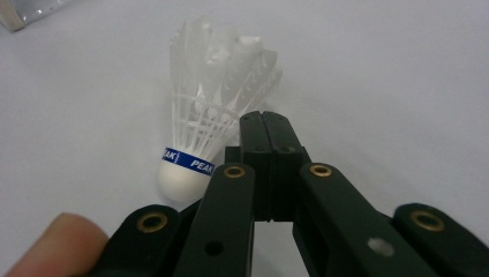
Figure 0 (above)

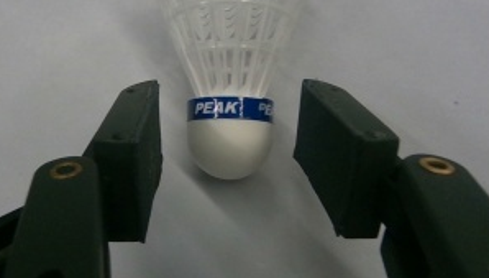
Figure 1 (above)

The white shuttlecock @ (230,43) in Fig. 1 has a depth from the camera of 9 cm.
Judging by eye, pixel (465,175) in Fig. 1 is 7 cm from the camera.
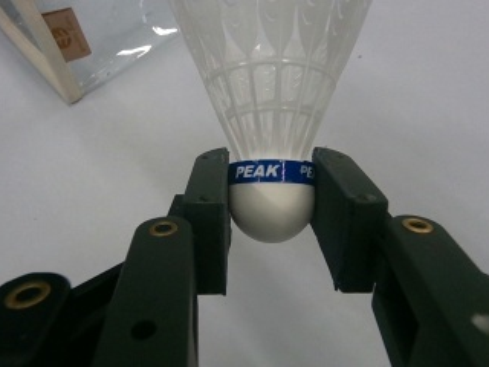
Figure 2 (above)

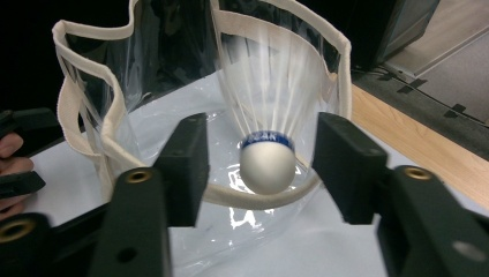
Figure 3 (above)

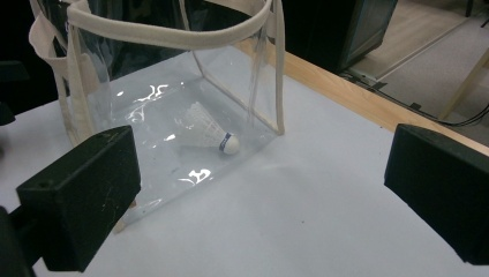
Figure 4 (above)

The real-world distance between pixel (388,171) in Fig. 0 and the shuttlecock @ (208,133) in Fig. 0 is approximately 10 cm.
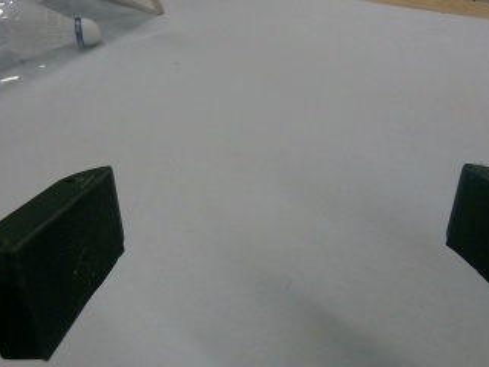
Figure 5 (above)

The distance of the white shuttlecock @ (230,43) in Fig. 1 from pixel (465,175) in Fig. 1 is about 6 cm.
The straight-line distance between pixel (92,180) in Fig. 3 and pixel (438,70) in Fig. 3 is 202 cm.
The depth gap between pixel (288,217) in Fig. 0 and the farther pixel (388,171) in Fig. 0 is 5 cm.
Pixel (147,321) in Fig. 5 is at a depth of 15 cm.
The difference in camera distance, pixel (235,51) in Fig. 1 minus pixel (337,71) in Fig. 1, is -4 cm.
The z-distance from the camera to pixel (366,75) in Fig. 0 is 17 cm.
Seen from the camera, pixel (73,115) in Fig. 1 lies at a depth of 13 cm.
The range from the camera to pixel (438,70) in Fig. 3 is 162 cm.
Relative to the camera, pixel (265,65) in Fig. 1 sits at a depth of 10 cm.
